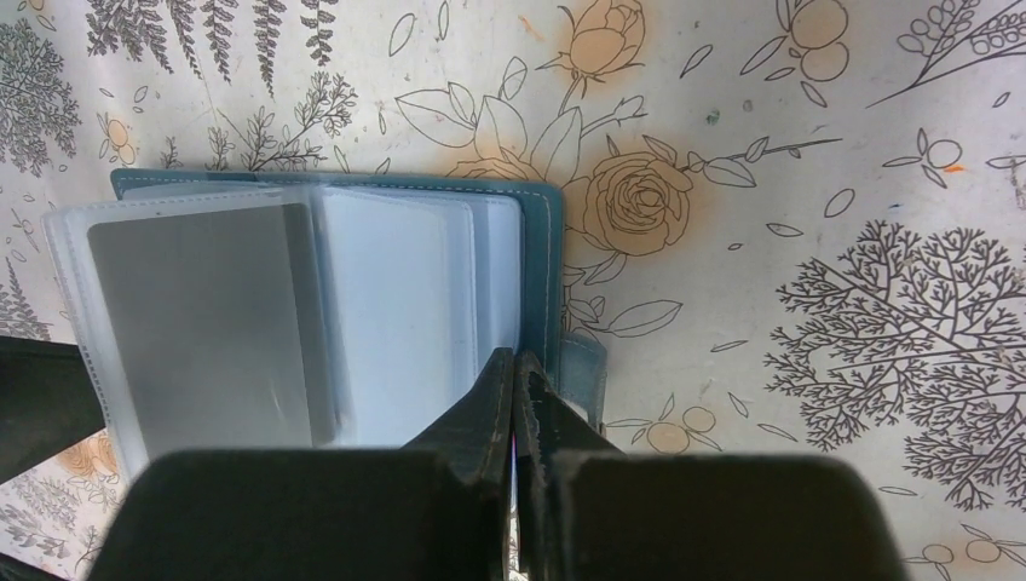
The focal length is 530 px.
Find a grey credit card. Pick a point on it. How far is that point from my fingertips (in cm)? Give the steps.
Where the fingertips would meet: at (515, 361), depth ≈ 14.9 cm
Grey credit card: at (208, 275), depth ≈ 14.8 cm
Forward = object depth - fingertip depth = 14.8 - 14.9 = -0.1 cm
Right of the fingertips ≈ -8.8 cm
Down from the fingertips ≈ -2.4 cm
Straight-line distance = sqrt(forward^2 + right^2 + down^2) = sqrt((-0.1)^2 + (-8.8)^2 + (-2.4)^2) = 9.1 cm
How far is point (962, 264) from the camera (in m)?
0.11
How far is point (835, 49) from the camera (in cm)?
10.6
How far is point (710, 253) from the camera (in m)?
0.13
